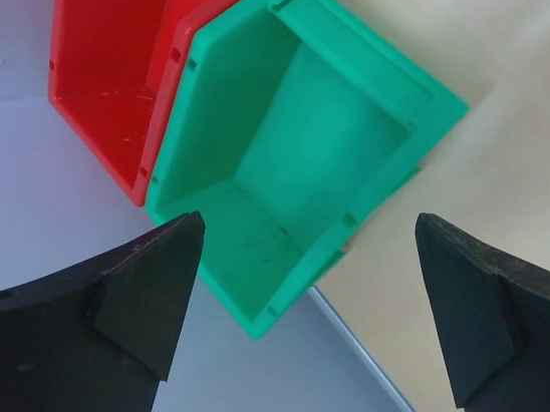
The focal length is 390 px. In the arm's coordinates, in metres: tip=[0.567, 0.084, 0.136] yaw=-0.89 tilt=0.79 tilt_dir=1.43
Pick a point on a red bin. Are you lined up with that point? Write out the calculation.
Red bin: pixel (100, 31)
Where the gripper would land if it went straight down: (358, 189)
Gap right in the image ≈ -0.221 m
Gap up in the image ≈ 0.071 m
Image right, in the arm's axes = (cos(yaw), sin(yaw)) = (cos(-0.89), sin(-0.89)) = (0.629, -0.777)
Image up, in the arm's axes = (-sin(yaw), cos(yaw)) = (0.777, 0.629)
Move = gap right × image right + gap up × image up = -0.221 × (0.629, -0.777) + 0.071 × (0.777, 0.629) = (-0.084, 0.216) m
Target = tip + move = (0.567, 0.084) + (-0.084, 0.216) = (0.483, 0.300) m
Length of the move = √((-0.084)² + 0.216²) = 0.232 m
Lined up (within 0.02 m)? 0.232 ≥ 0.02, so no
